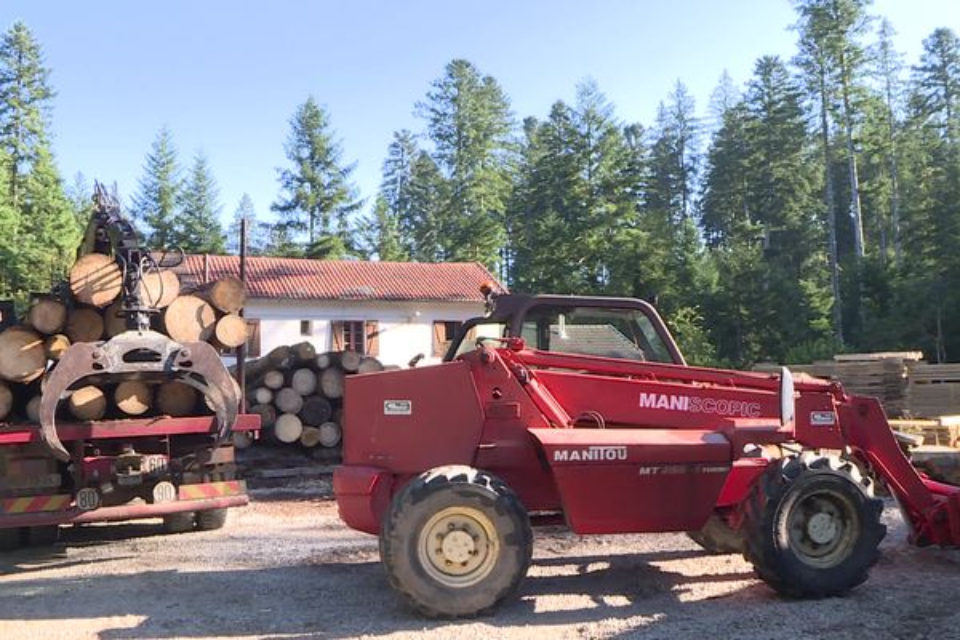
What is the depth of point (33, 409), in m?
8.777
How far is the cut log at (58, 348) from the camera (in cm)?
881.2
